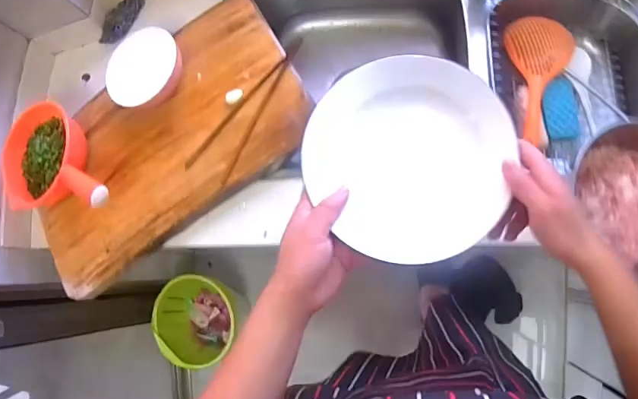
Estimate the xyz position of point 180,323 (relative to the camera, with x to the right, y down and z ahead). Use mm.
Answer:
(-425, 357, 1323)

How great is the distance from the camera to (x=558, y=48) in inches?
28.19

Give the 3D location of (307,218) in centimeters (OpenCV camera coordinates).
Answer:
(-1.1, 1.8, 42.9)

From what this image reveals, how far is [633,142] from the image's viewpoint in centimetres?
60.8

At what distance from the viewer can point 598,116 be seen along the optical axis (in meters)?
0.751

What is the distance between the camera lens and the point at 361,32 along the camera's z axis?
0.889 metres

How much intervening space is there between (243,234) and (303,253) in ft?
1.087

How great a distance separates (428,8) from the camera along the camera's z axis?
82.0 cm

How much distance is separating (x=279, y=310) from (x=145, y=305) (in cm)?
103.3

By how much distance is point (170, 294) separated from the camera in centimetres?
132.3

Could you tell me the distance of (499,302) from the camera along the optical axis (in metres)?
1.325

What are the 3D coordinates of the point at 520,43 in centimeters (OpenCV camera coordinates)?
(34.1, -28.5, 73.7)

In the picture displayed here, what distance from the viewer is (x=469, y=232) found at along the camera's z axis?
405mm

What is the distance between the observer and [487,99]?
42.0 cm

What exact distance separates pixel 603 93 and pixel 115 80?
0.867 m
